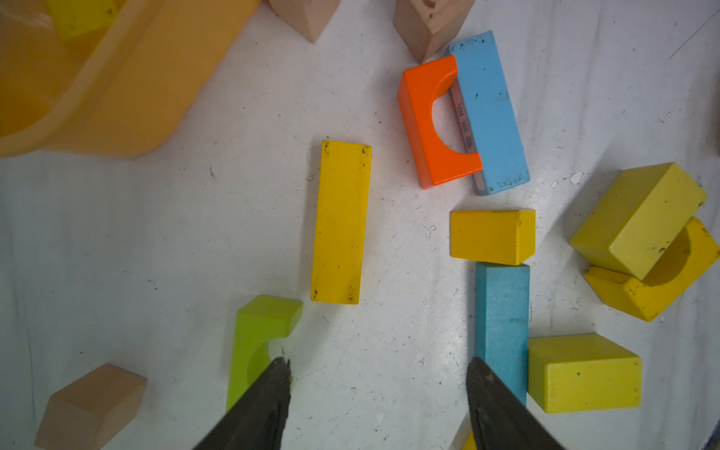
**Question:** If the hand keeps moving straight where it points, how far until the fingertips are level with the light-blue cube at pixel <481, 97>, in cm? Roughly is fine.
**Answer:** 10 centimetres

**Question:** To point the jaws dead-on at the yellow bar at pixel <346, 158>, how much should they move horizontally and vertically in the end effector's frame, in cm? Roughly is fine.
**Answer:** 1 centimetre to the left, 5 centimetres up

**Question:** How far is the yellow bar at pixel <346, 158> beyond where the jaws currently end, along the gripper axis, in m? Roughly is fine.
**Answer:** 0.09 metres

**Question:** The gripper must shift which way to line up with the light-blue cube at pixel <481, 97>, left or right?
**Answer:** right

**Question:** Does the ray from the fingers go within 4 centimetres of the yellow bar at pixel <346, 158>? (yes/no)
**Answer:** no

